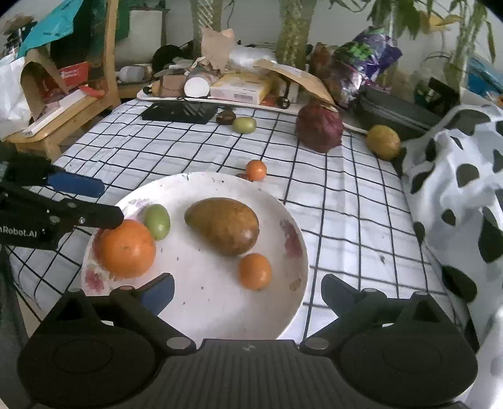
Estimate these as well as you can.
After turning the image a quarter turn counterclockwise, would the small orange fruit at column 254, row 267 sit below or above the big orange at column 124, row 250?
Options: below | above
above
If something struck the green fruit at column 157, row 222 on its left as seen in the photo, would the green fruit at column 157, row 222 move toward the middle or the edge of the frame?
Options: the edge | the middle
the middle
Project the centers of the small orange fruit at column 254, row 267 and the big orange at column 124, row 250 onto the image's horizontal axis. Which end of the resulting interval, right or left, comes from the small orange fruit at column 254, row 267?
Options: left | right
right
